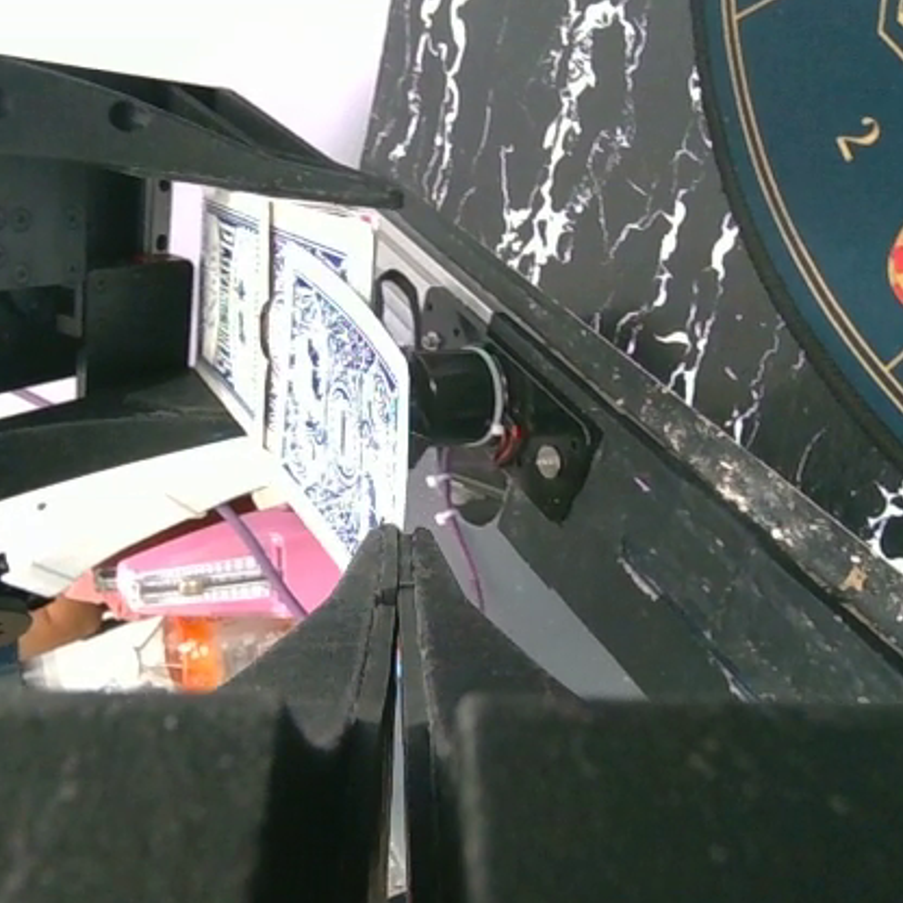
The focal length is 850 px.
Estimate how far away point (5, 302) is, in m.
0.236
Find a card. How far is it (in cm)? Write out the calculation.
Position in the image: (231, 361)
Opposite edges: (231, 412), (237, 193)
Apparent size = sqrt((237 - 231)**2 + (412 - 193)**2) = 219 px
Actual size ~ 6.3 cm
Distance from the camera = focal length * actual size / apparent size = 850 * 6.3 / 219 = 24.5 cm
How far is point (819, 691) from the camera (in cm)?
37.4
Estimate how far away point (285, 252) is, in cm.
20.2
